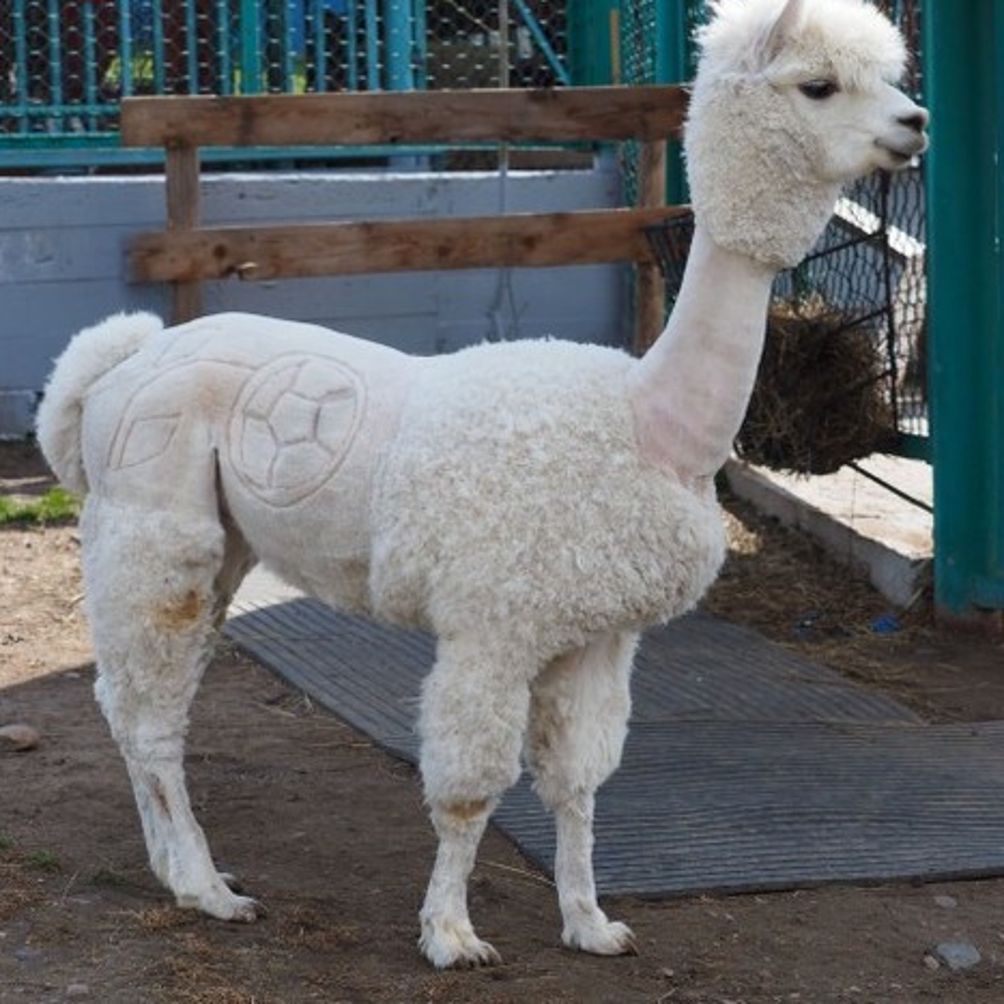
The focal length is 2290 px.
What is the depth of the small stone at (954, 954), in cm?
434.8
